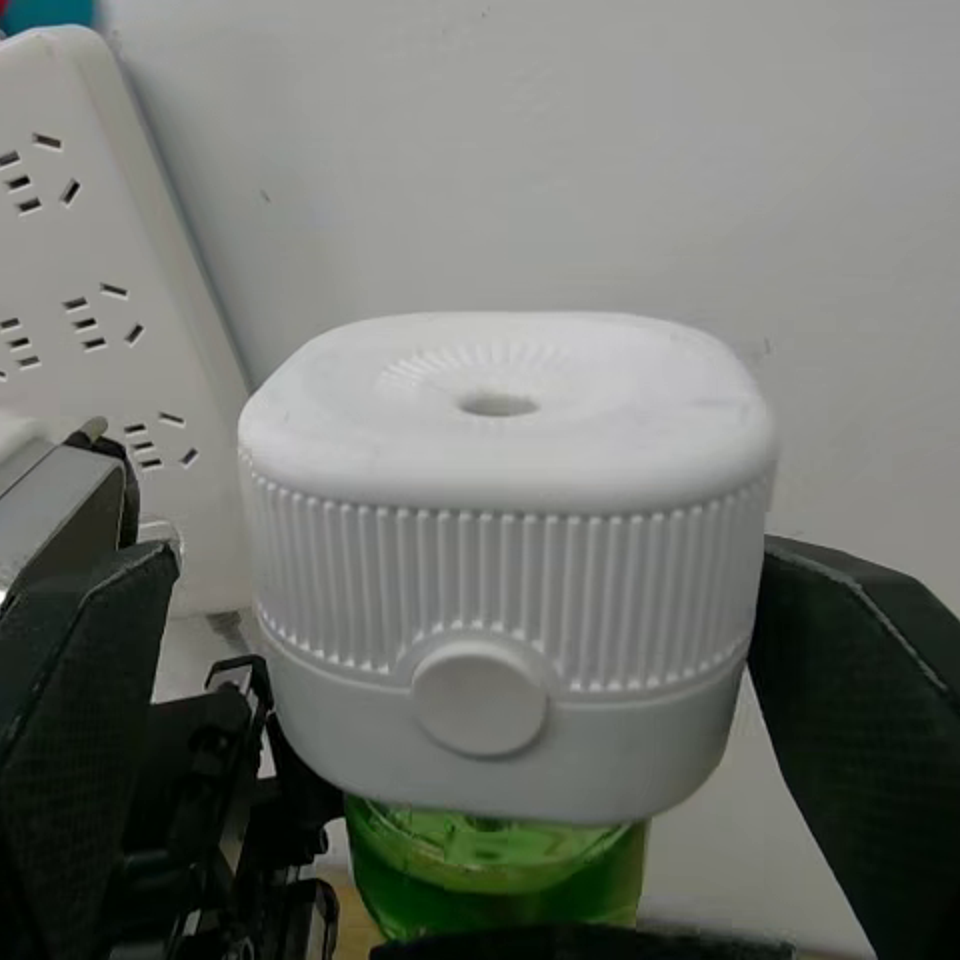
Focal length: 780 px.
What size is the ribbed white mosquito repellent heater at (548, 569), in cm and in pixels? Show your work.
Physical size ≈ 5.2 cm
Opposite edges: (253, 569), (761, 569)
Size in pixels = 761 - 253 = 508 px
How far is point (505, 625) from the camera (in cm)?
7.0
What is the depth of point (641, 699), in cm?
7.3
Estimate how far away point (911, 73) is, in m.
0.17
